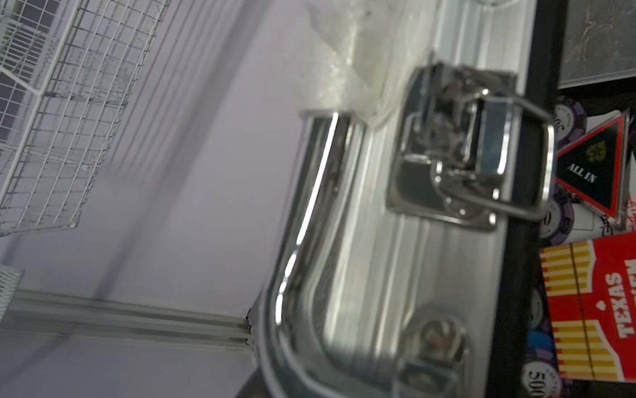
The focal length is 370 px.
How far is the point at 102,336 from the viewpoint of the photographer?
0.59 m

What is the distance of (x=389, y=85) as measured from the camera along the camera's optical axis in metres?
0.07

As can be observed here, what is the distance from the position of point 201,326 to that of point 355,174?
62.7cm

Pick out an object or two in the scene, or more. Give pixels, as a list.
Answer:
- handle (299, 294)

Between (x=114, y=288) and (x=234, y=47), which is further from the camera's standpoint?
(x=114, y=288)

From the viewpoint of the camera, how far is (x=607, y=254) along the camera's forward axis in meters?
0.16

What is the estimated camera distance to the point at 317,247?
7.1cm

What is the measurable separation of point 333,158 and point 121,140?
501 mm

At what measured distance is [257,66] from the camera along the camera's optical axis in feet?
1.63

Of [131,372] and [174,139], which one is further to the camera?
[131,372]

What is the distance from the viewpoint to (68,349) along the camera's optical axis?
1.858ft

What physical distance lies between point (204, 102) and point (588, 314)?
0.47m

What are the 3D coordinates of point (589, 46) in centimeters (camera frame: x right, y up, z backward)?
(21.1, 11.1, -25.4)

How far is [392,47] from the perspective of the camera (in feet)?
0.22

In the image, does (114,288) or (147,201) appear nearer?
(147,201)

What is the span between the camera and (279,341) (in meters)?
0.07

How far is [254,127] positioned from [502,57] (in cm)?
49.4

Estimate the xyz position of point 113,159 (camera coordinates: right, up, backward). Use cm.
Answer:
(-24.9, 5.0, -51.2)
